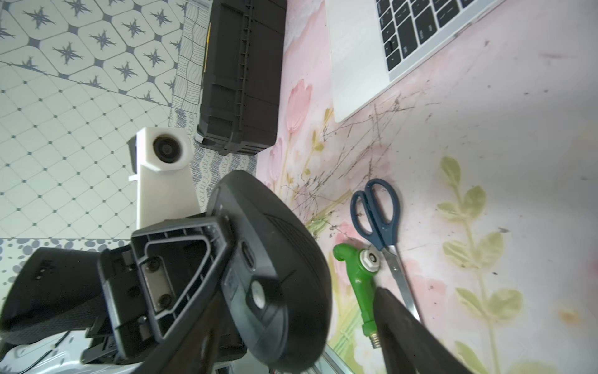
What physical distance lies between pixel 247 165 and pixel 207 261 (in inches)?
24.97

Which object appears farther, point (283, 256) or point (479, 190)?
point (479, 190)

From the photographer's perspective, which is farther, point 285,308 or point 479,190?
point 479,190

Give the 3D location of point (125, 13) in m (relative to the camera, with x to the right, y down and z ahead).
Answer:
(-0.460, -0.423, 0.562)

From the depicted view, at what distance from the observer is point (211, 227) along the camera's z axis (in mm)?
108

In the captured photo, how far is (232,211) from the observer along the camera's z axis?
0.342ft

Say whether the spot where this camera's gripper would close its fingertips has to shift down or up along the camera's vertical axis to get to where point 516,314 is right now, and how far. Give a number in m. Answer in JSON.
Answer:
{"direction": "down", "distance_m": 0.031}

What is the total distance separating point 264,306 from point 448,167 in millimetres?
186

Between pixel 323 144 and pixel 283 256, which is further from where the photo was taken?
pixel 323 144

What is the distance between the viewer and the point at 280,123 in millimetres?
535

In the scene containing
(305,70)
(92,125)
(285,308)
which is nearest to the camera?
(285,308)

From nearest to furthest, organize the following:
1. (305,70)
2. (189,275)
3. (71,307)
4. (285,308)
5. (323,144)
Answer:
(285,308) < (189,275) < (71,307) < (323,144) < (305,70)

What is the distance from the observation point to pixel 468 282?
162 mm

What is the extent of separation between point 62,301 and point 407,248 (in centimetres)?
29.3

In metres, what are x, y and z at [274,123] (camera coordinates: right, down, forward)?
(-0.056, -0.142, 0.543)

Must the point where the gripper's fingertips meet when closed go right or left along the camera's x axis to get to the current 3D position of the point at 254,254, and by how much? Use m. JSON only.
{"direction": "left", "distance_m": 0.019}

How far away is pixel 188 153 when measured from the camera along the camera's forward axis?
17.8 cm

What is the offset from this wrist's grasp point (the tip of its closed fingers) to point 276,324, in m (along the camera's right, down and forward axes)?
(-0.008, 0.002, -0.012)

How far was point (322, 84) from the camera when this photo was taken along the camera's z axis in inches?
14.87

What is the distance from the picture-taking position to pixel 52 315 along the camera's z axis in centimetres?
15.7

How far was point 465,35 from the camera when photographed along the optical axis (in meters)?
0.183

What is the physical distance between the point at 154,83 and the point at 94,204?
1.105 ft

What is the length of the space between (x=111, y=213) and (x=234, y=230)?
0.618m

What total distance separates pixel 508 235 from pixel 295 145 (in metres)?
0.353

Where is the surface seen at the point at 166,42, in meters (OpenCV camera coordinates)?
(-0.377, -0.379, 0.608)

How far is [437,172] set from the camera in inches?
7.54

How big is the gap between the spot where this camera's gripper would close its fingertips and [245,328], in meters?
0.029
